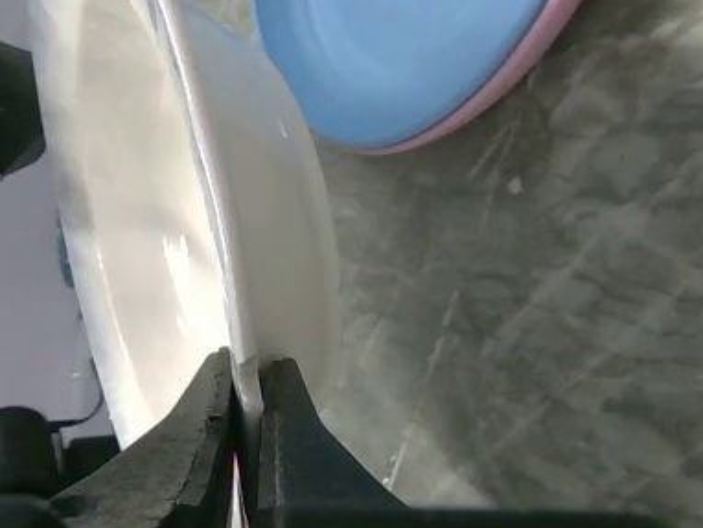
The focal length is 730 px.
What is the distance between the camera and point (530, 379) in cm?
24.3

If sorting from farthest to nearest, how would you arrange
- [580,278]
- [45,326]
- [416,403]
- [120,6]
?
[45,326]
[416,403]
[580,278]
[120,6]

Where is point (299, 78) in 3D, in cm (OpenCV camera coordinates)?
(-2.4, -8.3, 32.6)

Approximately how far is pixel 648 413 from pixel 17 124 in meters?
0.250

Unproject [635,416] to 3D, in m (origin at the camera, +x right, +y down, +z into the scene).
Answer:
(0.080, 0.043, 0.210)

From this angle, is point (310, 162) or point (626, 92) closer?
point (310, 162)

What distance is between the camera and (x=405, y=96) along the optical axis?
0.275 m

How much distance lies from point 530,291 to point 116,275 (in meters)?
0.146

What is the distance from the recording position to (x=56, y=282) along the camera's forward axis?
2.486ft

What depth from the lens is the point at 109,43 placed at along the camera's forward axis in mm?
214

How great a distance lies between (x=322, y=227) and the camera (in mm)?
162

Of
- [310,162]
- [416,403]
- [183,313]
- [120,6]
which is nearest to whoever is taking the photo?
[310,162]

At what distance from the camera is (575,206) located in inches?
9.04

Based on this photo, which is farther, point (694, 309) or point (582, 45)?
point (582, 45)

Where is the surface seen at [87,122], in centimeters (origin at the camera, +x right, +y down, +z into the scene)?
(-9.1, -4.9, 24.1)

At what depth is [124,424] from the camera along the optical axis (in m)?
0.260

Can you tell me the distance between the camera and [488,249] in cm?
26.1

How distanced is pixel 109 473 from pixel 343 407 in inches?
10.17

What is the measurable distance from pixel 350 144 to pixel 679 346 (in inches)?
5.40

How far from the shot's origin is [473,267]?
26.6cm

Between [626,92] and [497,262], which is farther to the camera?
[497,262]

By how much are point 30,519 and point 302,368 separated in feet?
0.379

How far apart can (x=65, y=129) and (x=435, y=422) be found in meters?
0.175
